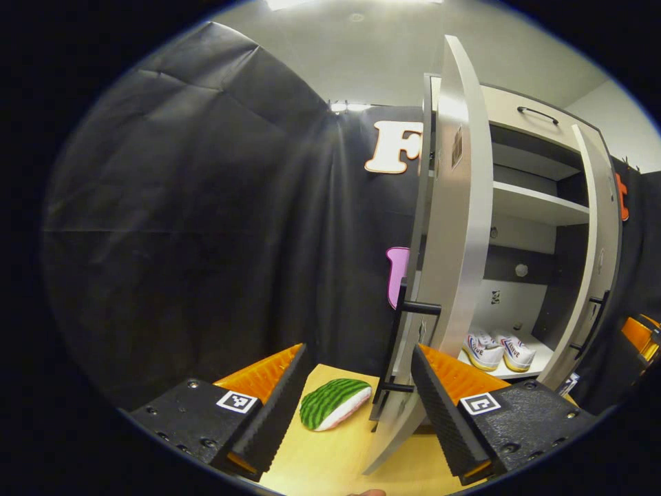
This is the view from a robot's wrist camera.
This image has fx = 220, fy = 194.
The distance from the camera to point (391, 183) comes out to 69.4 centimeters.
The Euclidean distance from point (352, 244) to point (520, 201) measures 53.1 centimeters.
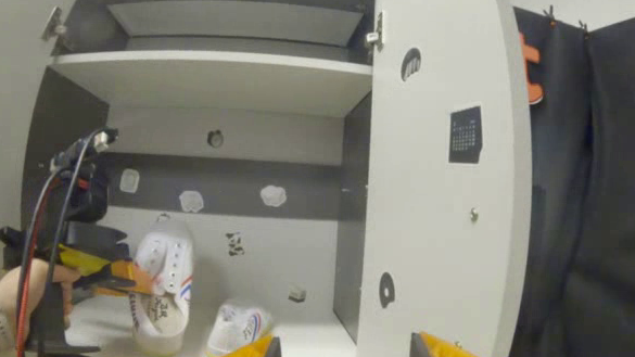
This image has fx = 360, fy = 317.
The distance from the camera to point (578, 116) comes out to 84.1 centimeters.
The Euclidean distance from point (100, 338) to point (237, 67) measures 46.6 centimeters.
